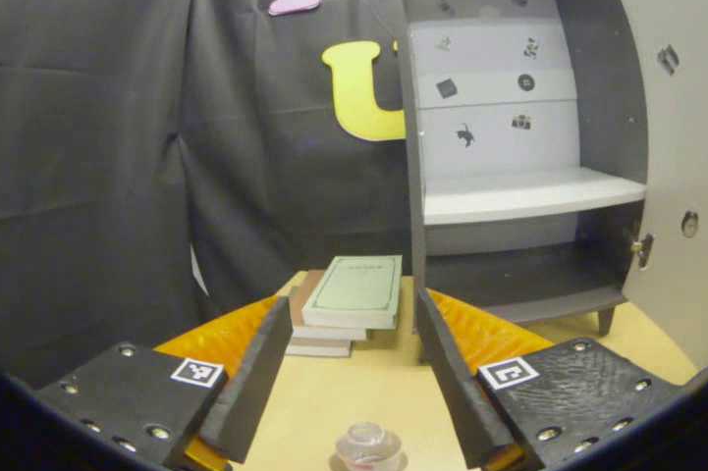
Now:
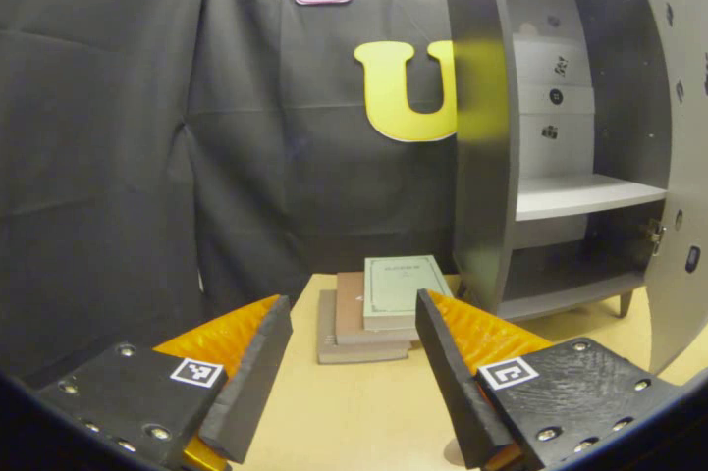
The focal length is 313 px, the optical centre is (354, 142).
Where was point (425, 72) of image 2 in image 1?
[391, 68]
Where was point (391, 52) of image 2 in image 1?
[357, 52]
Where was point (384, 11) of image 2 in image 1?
[351, 12]
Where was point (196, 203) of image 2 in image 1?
[192, 205]
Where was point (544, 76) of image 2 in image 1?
[511, 60]
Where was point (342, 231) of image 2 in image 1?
[324, 230]
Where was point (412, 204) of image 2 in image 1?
[387, 203]
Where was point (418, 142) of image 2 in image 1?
[386, 140]
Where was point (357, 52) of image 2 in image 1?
[325, 55]
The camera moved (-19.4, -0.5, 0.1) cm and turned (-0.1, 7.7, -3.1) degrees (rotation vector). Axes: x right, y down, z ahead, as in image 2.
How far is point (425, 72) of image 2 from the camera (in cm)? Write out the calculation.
Match in image 1: (391, 68)
Lens distortion: too large to triangulate
Estimated depth ≈ 84.1 cm
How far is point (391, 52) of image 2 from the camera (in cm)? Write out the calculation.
Match in image 1: (357, 52)
Lens distortion: too large to triangulate
Estimated depth ≈ 84.3 cm
